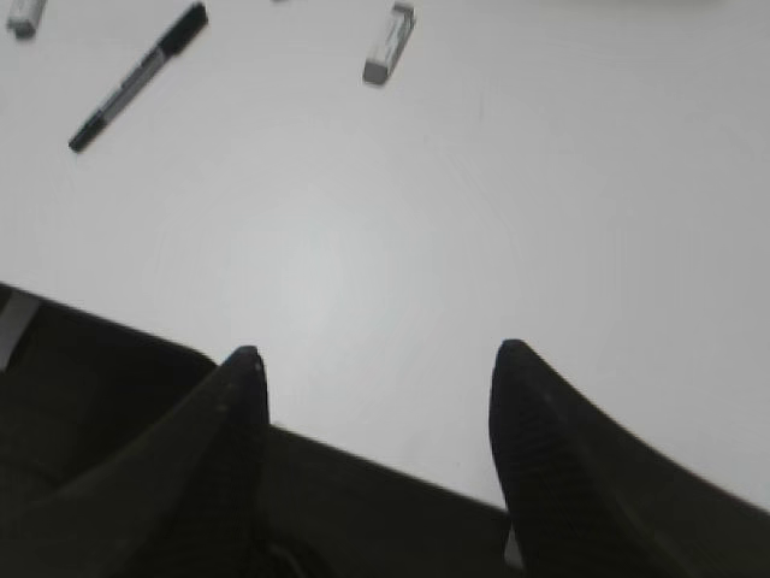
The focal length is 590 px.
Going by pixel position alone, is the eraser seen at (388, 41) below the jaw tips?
No
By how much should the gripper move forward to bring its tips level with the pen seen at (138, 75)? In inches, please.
About 13.1 in
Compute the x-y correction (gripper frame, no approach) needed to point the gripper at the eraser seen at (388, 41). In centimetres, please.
1.1 cm to the right; 4.5 cm up
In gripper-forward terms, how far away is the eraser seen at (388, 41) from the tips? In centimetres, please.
About 34.0 cm
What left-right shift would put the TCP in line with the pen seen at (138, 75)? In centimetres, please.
16.1 cm to the left
